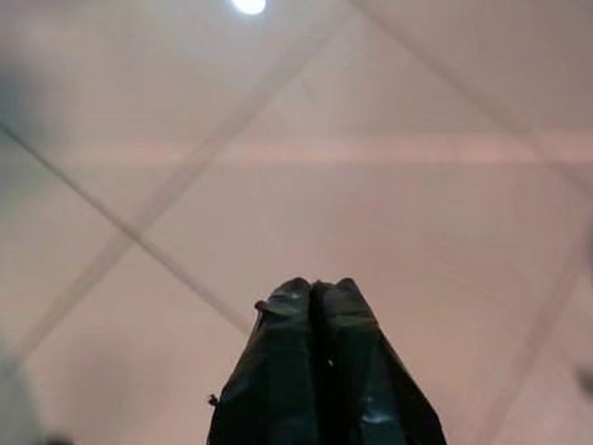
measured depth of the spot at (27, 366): 68.8 cm.
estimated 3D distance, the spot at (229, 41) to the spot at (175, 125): 18.8 cm.
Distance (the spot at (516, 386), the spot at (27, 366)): 72.5 cm.
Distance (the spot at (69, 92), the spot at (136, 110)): 11.0 cm.
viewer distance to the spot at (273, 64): 93.8 cm.
